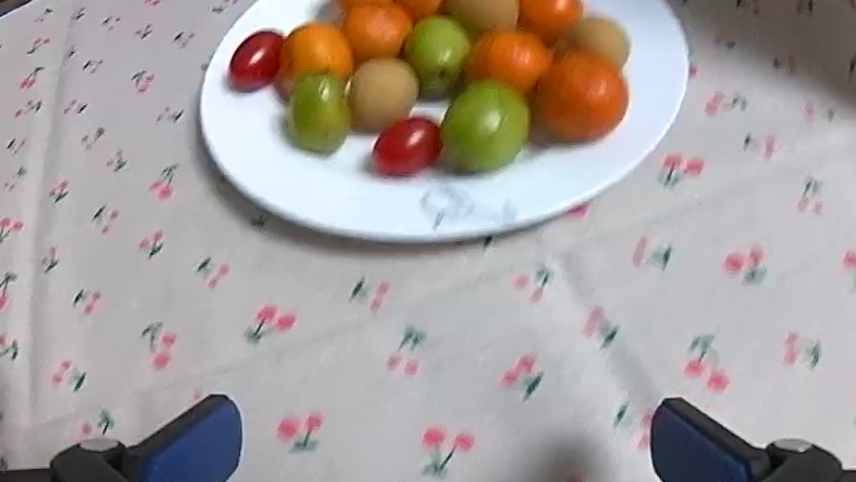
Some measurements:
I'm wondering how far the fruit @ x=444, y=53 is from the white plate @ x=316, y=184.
Between the white plate @ x=316, y=184 and the fruit @ x=444, y=53, the distance is 2.8 in.
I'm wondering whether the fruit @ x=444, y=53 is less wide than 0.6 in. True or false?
false
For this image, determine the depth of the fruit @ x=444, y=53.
The fruit @ x=444, y=53 appears at a camera distance of 10.4 in.
